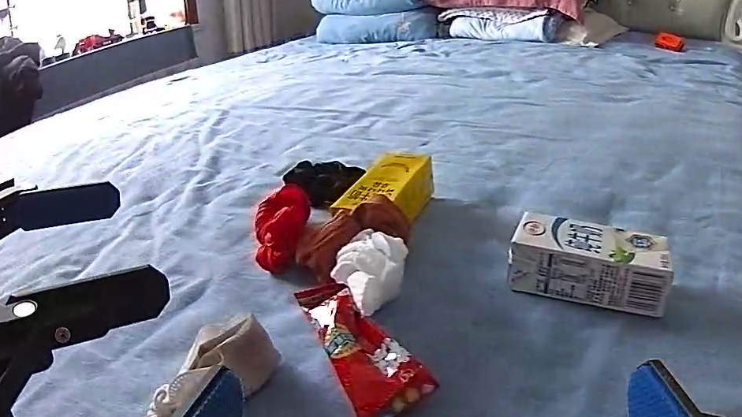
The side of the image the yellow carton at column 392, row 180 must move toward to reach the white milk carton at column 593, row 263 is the right.
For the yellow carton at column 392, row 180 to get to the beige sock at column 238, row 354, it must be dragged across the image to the left.
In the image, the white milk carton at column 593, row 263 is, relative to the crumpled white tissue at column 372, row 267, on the right.
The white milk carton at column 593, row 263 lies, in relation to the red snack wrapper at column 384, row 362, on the right side of it in the image.
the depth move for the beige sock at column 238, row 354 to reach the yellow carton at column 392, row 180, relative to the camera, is farther
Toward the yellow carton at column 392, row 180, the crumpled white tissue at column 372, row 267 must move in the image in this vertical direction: up.
